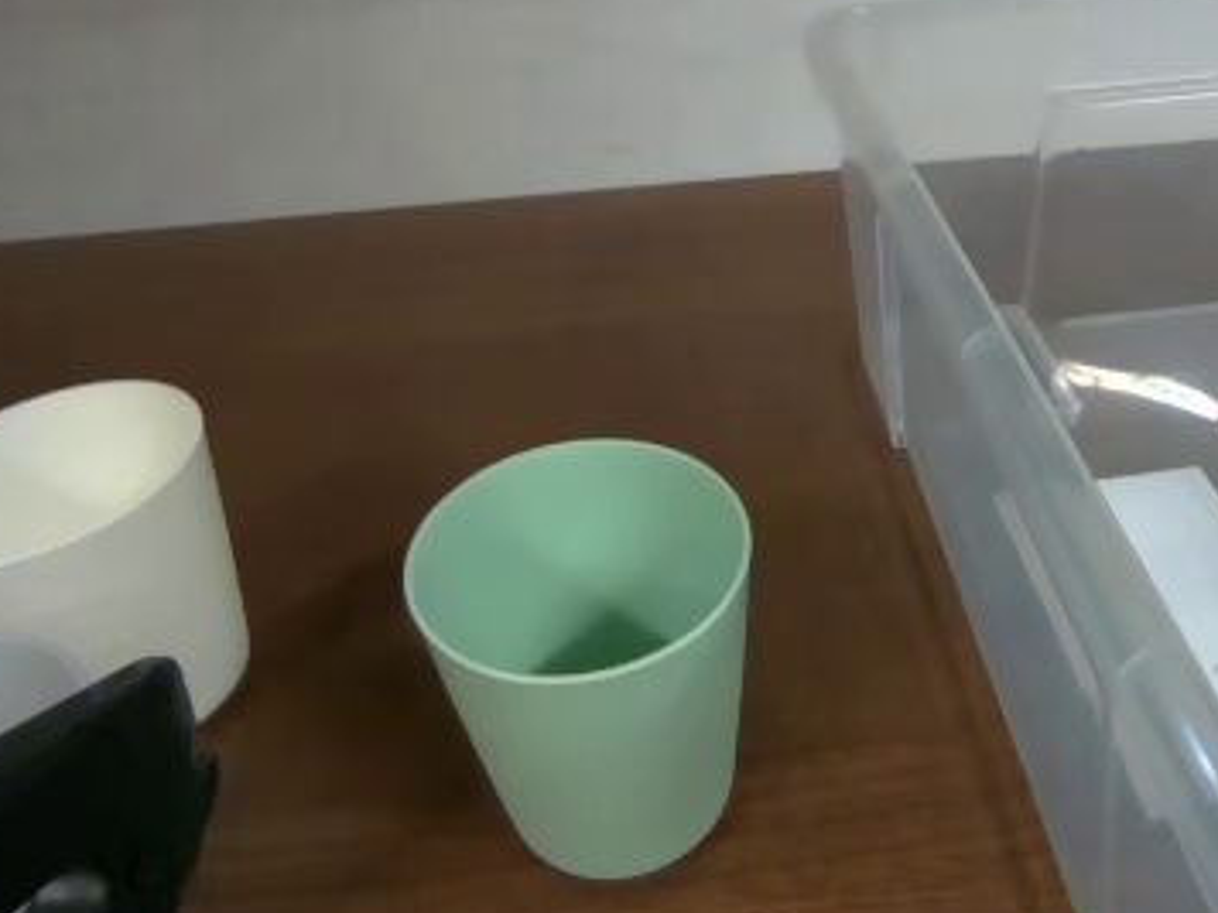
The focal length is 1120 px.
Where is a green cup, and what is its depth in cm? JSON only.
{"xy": [579, 559], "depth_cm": 29.0}
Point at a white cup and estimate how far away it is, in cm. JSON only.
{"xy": [107, 555], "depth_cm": 26.7}
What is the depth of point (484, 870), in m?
0.27
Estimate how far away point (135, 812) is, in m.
0.09
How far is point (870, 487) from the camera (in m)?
0.39
